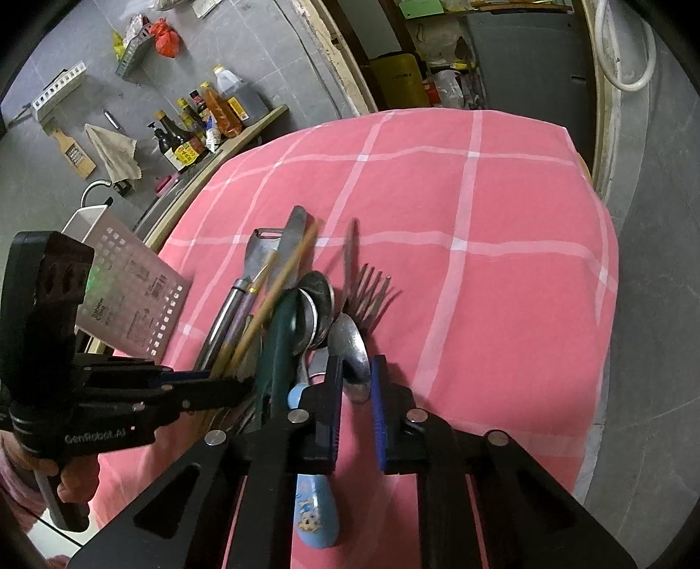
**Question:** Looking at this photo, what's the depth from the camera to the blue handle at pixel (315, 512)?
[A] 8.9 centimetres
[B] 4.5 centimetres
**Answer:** A

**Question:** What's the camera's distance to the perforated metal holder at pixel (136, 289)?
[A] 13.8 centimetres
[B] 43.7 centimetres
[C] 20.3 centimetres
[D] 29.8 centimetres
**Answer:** C

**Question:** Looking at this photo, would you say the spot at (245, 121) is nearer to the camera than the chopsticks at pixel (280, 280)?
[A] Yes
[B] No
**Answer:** B

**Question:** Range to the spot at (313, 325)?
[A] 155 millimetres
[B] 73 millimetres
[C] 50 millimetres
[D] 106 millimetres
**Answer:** A

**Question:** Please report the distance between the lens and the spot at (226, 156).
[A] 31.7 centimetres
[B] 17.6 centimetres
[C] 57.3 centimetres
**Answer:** C

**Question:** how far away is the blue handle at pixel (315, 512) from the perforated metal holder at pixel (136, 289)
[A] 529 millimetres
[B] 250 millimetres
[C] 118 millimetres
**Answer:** B

